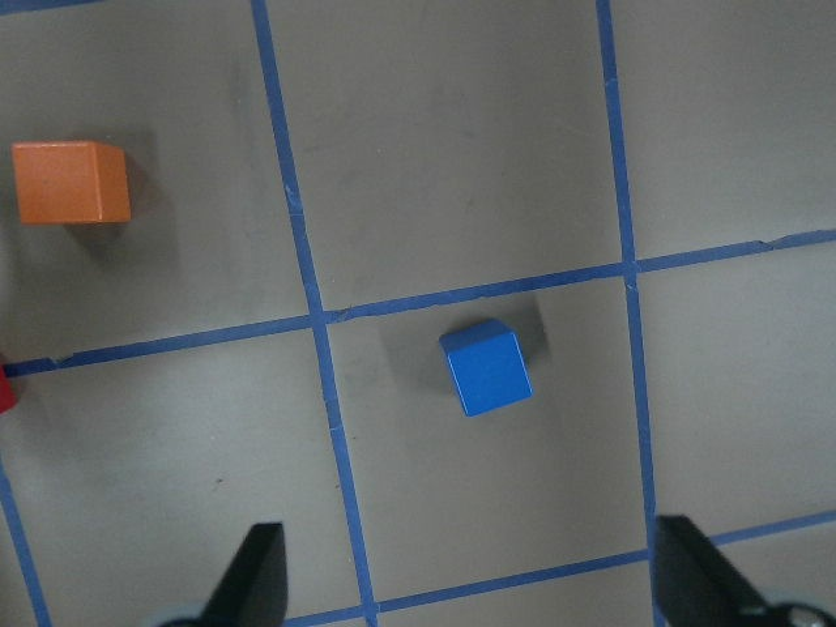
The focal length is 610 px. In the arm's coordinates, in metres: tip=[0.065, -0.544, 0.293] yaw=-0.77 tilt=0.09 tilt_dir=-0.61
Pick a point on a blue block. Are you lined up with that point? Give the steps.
Blue block: at (483, 353)
Going straight down, the gripper lands at: (402, 353)
Offset right in the image ≈ 0.052 m
Offset up in the image ≈ 0.007 m
Image right, in the arm's axes = (cos(yaw), sin(yaw)) = (cos(-0.77), sin(-0.77)) = (0.718, -0.696)
Image up, in the arm's axes = (-sin(yaw), cos(yaw)) = (0.696, 0.718)
Move = offset right * image right + offset up * image up = 0.052 * (0.718, -0.696) + 0.007 * (0.696, 0.718) = (0.042, -0.031) m
New position = tip + move = (0.065, -0.544) + (0.042, -0.031) = (0.107, -0.575) m
Length of the move = sqrt(0.042^2 + (-0.031)^2) = 0.052 m
Lined up (within 0.02 m)? 0.052 >= 0.02, so no
